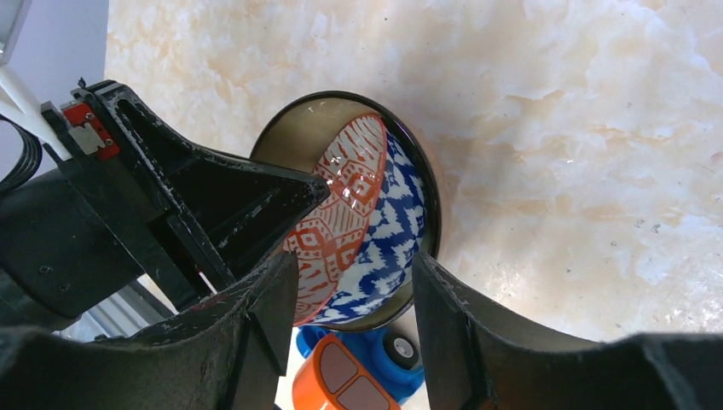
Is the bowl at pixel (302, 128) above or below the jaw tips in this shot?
above
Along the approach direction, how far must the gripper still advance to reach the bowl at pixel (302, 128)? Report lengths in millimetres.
93 millimetres
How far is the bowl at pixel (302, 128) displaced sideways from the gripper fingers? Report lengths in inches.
1.2 inches left
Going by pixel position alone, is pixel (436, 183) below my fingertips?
no
